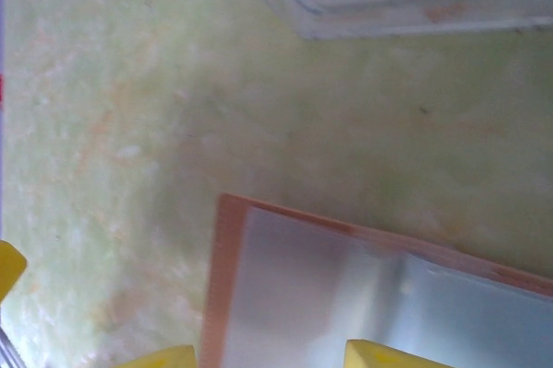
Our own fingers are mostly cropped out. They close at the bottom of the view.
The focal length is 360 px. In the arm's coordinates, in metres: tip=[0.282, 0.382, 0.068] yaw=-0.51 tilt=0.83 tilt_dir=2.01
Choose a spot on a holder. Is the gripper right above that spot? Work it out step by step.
Holder: pixel (279, 310)
Going straight down, the gripper lands at: (352, 321)
Gap right in the picture ~ -0.028 m
Gap up in the picture ~ 0.001 m
Picture right, in the arm's axes = (cos(yaw), sin(yaw)) = (cos(-0.51), sin(-0.51)) = (0.873, -0.488)
Picture up, in the arm's axes = (-sin(yaw), cos(yaw)) = (0.488, 0.873)
Move = gap right * picture right + gap up * picture up = -0.028 * (0.873, -0.488) + 0.001 * (0.488, 0.873) = (-0.024, 0.015) m
Target = tip + move = (0.282, 0.382) + (-0.024, 0.015) = (0.258, 0.397) m
Length of the move = sqrt((-0.024)**2 + 0.015**2) = 0.028 m
Lined up (within 0.02 m)? 0.028 >= 0.02, so no
